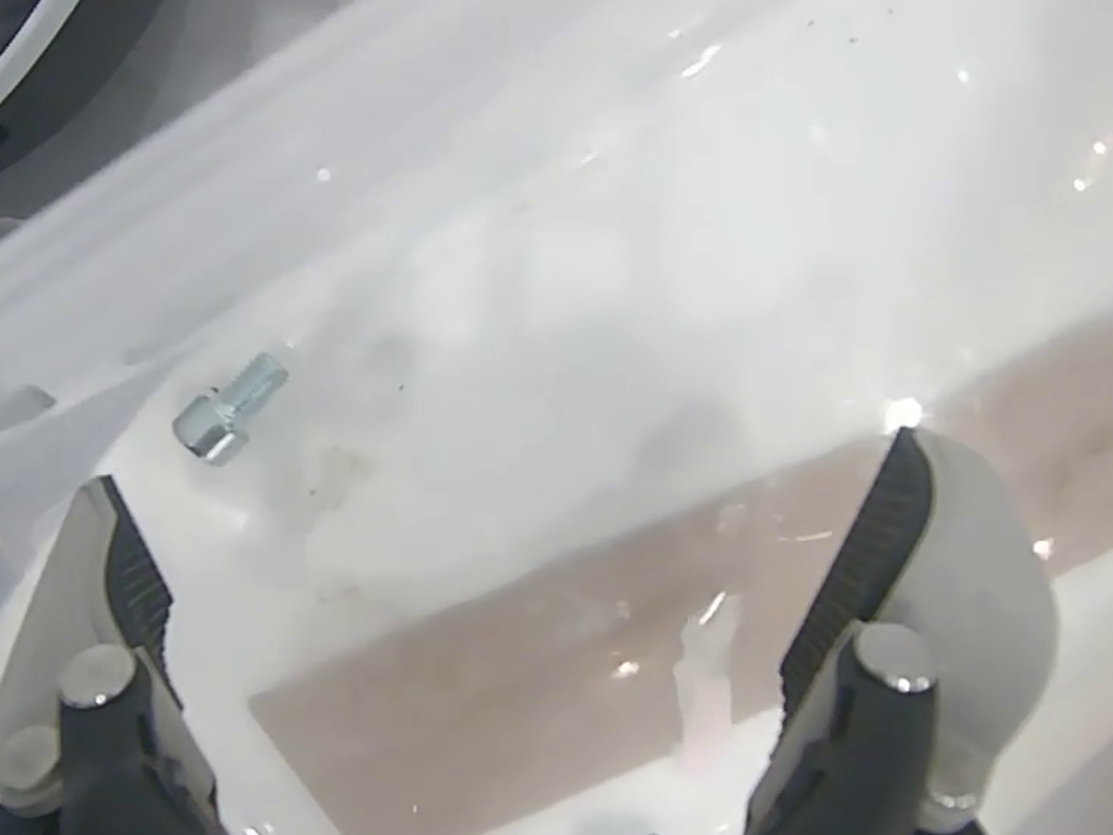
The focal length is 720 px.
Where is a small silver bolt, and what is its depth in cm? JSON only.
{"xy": [211, 421], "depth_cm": 13.9}
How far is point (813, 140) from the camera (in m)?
0.134
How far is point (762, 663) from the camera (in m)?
0.171
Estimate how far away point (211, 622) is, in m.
0.154
